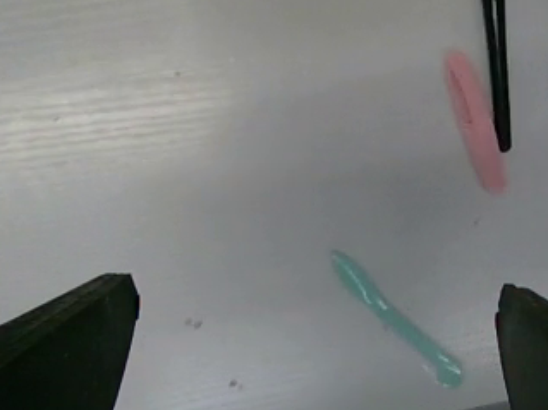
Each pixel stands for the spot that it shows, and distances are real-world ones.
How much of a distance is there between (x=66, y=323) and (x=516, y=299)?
0.278ft

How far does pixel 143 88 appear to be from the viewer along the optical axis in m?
0.350

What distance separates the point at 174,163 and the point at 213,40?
0.066 m

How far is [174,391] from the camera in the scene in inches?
14.61

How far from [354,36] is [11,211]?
0.197 meters

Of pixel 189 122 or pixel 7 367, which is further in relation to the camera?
pixel 189 122

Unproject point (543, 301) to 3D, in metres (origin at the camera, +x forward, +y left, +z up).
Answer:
(0.125, -0.052, -0.018)

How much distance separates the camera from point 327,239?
0.365 meters

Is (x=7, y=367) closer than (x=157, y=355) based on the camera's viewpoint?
Yes

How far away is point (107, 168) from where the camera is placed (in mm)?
354

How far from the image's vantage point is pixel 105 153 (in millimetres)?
353

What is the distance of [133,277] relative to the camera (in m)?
0.358

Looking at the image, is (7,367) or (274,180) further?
(274,180)

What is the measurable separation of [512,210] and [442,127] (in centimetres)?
6.2

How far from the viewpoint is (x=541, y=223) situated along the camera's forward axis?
14.56 inches

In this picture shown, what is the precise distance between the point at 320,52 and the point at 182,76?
0.235ft

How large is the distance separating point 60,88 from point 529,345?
0.943 ft

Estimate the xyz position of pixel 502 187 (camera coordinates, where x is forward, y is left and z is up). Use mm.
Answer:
(365, -127, 10)

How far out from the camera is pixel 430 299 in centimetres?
37.2

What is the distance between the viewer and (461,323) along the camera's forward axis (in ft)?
1.229

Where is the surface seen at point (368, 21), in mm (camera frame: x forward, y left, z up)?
(352, -50, 96)
